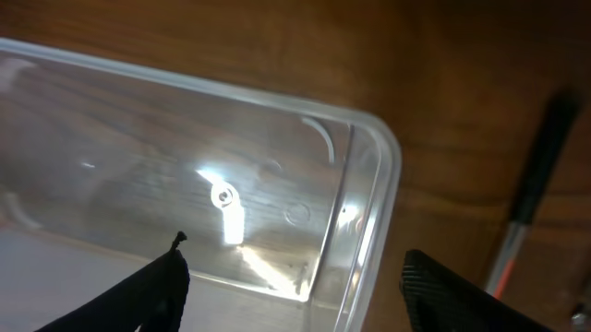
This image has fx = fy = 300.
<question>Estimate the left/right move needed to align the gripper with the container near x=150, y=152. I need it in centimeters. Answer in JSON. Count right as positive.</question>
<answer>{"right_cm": -11.6}</answer>
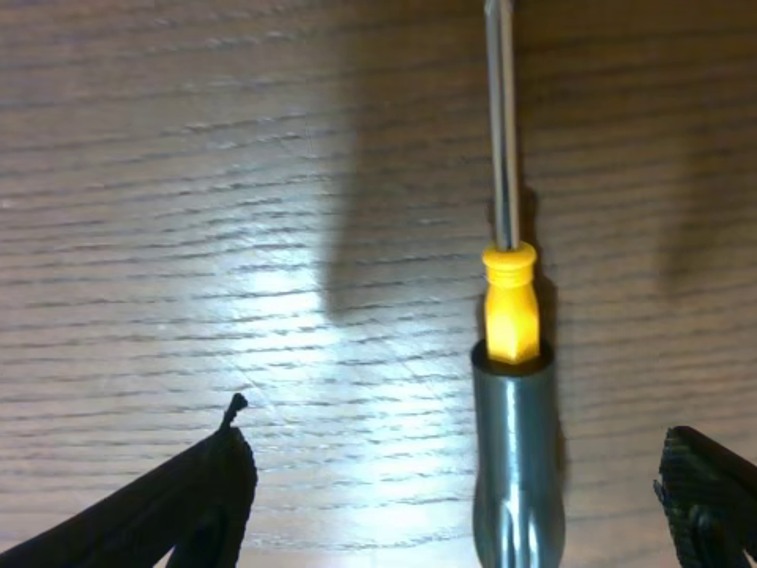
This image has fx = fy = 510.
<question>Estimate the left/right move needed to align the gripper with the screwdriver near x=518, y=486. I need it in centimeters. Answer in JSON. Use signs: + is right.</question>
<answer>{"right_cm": 1.5}</answer>
